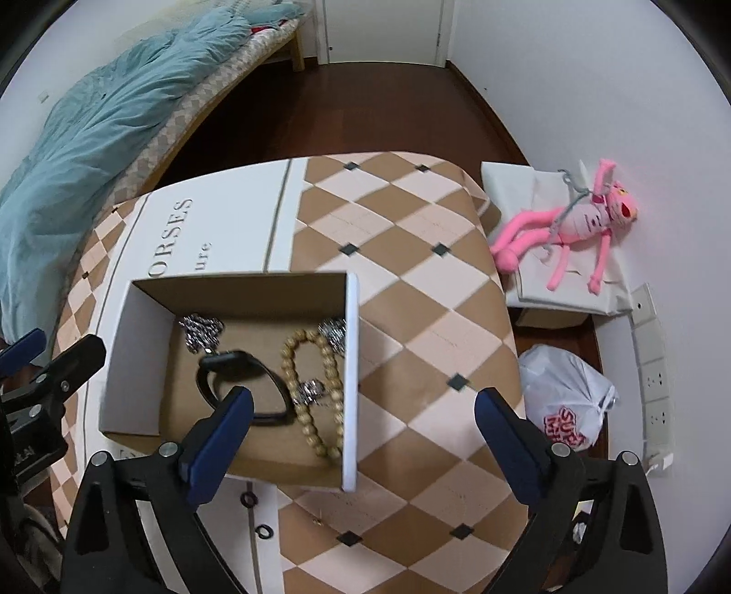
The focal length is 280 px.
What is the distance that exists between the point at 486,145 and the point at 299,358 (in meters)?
1.269

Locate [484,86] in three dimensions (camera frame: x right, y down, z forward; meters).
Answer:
(0.647, -1.198, 1.040)

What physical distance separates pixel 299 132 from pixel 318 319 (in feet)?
3.839

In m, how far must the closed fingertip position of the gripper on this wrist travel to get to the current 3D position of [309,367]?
0.089

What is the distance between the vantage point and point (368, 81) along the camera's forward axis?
4.246 ft

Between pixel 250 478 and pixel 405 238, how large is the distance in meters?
0.226

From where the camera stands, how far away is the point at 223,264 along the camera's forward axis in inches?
9.73

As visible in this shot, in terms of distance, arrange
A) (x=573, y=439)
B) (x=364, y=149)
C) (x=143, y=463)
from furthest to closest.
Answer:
(x=364, y=149) > (x=573, y=439) > (x=143, y=463)

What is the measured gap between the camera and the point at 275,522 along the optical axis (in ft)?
0.526

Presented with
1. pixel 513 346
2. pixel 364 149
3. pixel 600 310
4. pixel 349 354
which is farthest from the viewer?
pixel 364 149

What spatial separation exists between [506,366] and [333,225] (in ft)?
0.657

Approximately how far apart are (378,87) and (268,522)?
5.984 feet

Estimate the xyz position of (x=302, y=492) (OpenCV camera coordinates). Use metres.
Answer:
(-0.044, 0.133, 0.172)

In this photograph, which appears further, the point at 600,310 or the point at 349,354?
the point at 600,310

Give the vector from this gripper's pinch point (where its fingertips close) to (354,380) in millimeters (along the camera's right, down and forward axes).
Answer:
(-5, -2, 6)

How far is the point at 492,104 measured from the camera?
40.22 inches

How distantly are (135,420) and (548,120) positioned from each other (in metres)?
1.200

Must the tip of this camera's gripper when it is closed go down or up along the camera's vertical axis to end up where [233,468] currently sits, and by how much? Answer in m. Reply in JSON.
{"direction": "down", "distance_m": 0.055}

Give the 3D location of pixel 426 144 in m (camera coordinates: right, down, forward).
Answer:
(0.261, -0.691, 1.001)

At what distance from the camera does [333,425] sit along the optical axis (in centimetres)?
19.0

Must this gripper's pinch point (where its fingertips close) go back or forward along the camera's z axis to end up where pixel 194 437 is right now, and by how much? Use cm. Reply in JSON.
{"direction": "back", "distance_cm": 5.9}

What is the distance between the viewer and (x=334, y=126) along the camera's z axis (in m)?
1.055

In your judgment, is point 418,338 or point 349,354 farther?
point 418,338

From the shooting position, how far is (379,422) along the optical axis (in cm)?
19.3

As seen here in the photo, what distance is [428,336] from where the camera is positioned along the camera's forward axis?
0.711 feet

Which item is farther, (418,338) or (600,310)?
(600,310)

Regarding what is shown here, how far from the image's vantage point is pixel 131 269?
0.819 feet
